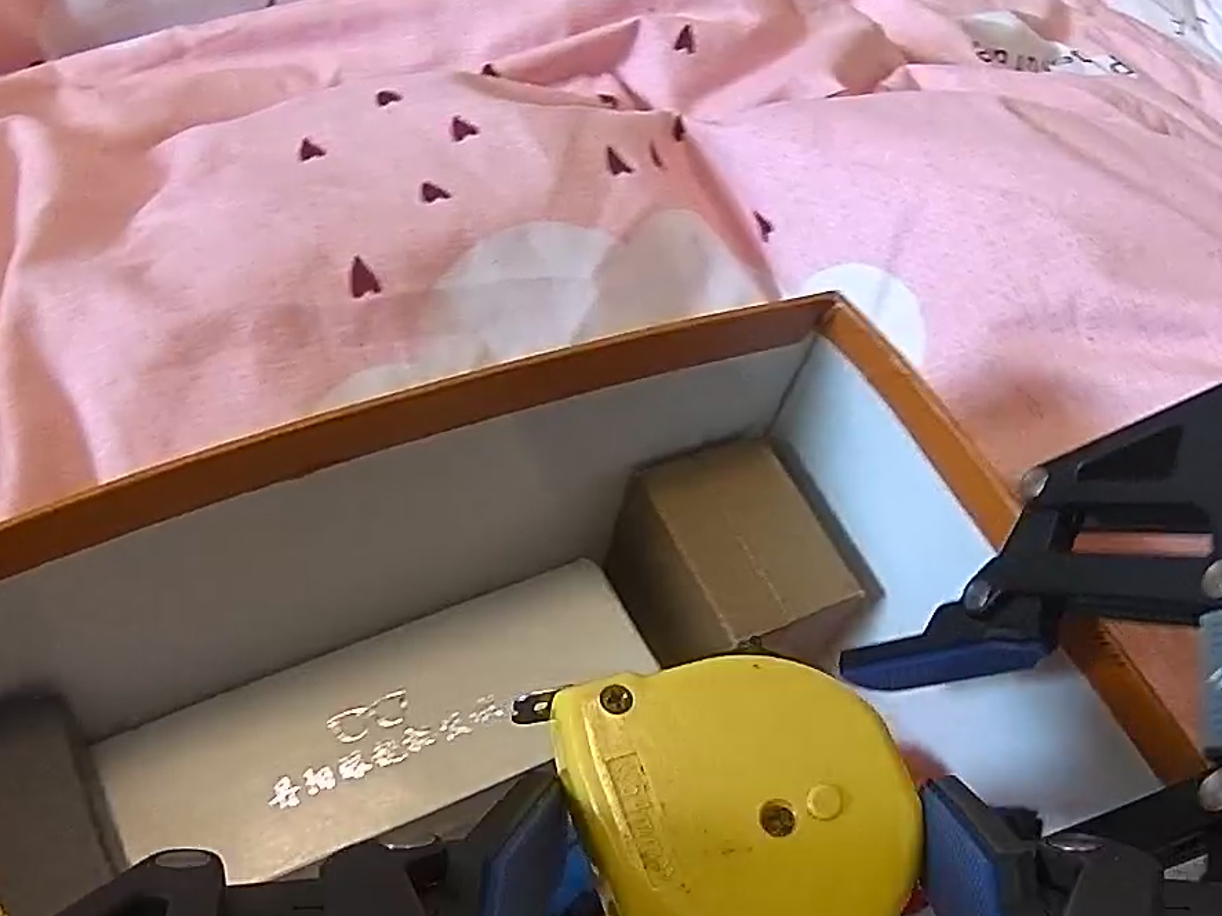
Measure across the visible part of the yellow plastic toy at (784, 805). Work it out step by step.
Actual span ≈ 4.2 cm
Opposite edges: (594, 870), (904, 765)
Apparent span = √((904 − 594)² + (870 − 765)²) = 327 px
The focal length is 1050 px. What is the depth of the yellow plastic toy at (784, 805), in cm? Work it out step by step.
Depth = focal length × actual span ÷ apparent span = 1050 × 4.2 ÷ 327 = 13.5 cm
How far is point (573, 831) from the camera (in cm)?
13.5
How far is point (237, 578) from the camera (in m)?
0.198
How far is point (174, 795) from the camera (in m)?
0.213
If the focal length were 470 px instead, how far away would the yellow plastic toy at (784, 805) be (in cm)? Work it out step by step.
Depth = focal length × actual span ÷ apparent span = 470 × 4.2 ÷ 327 = 6.0 cm
